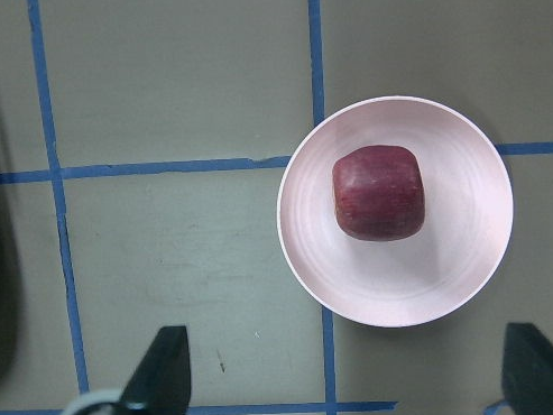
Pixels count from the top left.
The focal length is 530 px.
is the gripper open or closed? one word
open

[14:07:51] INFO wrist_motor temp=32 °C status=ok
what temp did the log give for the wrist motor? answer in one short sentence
the wrist motor was at 32 °C.

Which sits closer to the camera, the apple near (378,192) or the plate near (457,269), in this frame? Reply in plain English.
Going with the apple.

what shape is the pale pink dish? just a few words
round, like a circle

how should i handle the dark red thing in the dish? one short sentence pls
grip it gently by its sides so it doesn't get bruised or slip.

